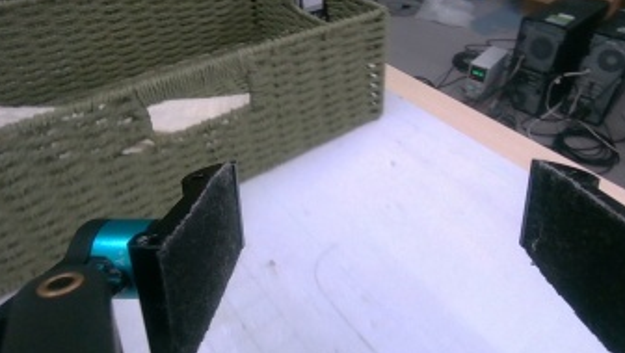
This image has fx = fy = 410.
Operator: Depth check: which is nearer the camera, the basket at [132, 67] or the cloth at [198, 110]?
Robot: cloth
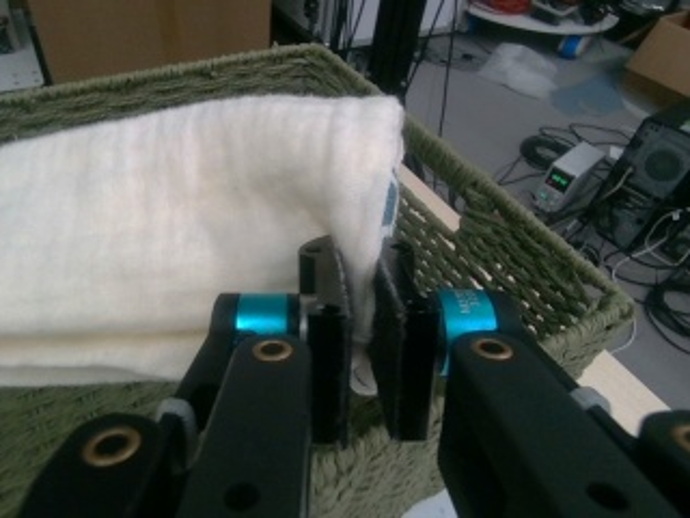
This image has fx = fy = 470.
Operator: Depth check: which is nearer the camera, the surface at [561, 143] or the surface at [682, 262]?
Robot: surface at [682, 262]
